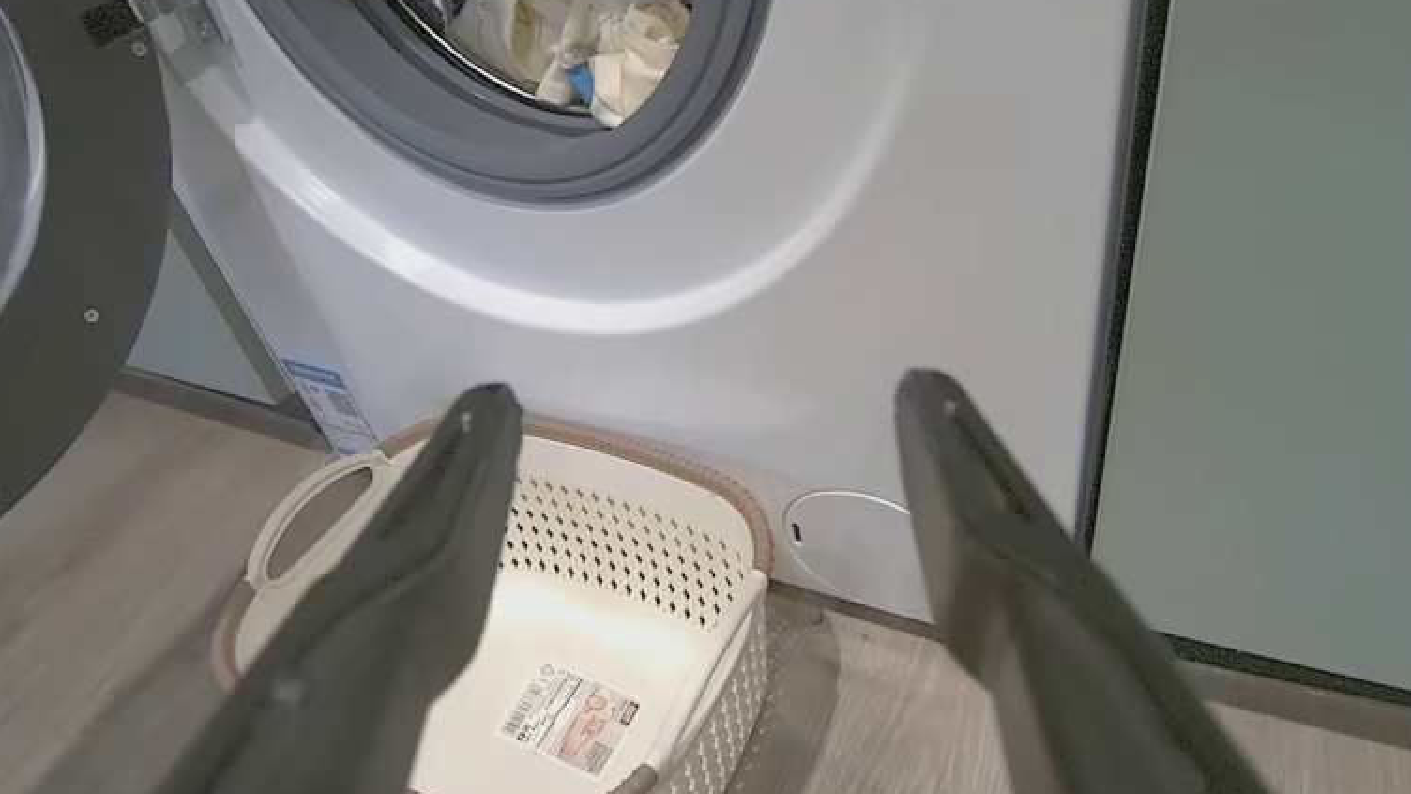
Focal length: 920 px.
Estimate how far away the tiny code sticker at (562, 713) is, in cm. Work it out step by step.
Real size: about 7.5 cm
Endpoints: (519, 695), (621, 740)
Apparent size = sqrt((621 - 519)^2 + (740 - 695)^2) = 111 px
Depth = focal length * real size / apparent size = 920 * 7.5 / 111 = 62.2 cm
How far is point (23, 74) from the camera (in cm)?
44.2
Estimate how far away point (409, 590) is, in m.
0.077
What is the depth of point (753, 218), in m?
0.445
